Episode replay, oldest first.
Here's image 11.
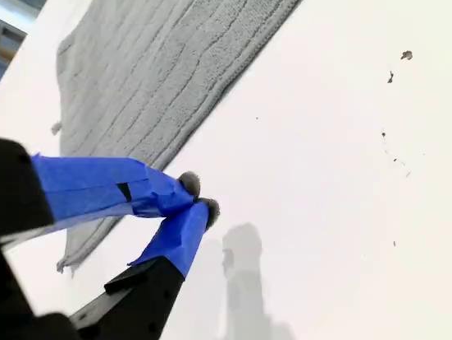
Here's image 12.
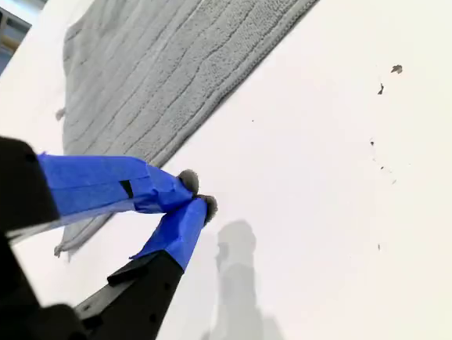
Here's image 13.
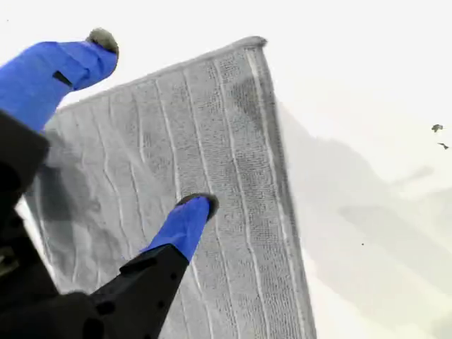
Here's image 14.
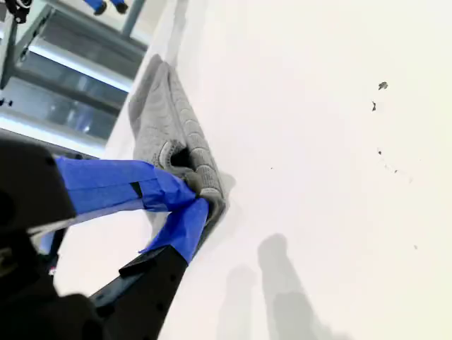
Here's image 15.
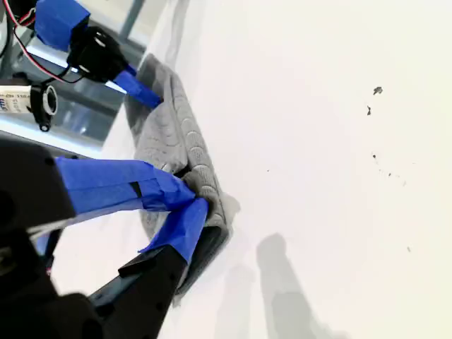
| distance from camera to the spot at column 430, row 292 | 0.093 metres |
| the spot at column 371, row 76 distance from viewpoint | 0.135 metres |
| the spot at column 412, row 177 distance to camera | 0.108 metres |
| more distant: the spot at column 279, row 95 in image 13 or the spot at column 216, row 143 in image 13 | the spot at column 216, row 143 in image 13 |
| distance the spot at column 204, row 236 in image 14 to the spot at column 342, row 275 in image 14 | 0.106 metres |
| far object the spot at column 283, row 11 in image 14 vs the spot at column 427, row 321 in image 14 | the spot at column 283, row 11 in image 14 |
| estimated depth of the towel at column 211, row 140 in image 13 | 0.214 metres |
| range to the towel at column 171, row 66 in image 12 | 0.230 metres |
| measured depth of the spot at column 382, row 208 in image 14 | 0.113 metres |
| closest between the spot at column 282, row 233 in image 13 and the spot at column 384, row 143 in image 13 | the spot at column 384, row 143 in image 13 |
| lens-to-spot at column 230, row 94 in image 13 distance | 0.199 metres |
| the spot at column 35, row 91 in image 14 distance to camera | 1.873 metres |
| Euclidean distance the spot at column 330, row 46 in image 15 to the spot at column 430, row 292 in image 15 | 0.120 metres |
